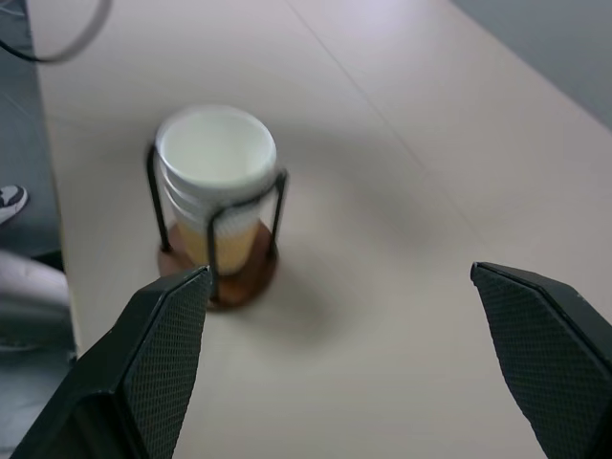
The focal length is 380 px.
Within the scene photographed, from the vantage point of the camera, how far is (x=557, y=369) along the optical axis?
69 mm

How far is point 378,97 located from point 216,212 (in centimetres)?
39.9

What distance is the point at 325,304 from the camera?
33.2 cm

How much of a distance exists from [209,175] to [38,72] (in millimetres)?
347

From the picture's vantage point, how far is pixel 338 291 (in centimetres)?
34.2

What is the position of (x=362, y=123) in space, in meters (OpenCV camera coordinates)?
(0.081, -0.141, 0.498)

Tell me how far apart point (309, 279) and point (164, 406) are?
0.902 feet

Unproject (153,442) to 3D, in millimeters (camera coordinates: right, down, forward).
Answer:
(-26, 37, 65)

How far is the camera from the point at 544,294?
76 millimetres

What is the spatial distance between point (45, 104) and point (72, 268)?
214mm

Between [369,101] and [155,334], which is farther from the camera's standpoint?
[369,101]

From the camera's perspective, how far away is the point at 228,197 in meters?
0.225

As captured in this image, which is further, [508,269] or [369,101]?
[369,101]

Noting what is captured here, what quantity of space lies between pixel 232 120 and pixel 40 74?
33.0 centimetres

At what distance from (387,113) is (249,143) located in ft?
1.095

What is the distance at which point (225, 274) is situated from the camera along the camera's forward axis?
31.7 cm

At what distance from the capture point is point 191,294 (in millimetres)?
89

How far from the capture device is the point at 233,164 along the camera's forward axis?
0.808 ft

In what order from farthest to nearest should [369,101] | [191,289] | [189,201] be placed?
[369,101], [189,201], [191,289]

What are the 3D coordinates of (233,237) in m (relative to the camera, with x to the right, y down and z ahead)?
(-0.046, 0.005, 0.256)

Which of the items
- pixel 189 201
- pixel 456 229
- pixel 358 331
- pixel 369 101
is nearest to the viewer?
pixel 189 201

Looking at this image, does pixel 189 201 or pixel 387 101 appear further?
pixel 387 101

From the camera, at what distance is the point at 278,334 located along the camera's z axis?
1.016 ft
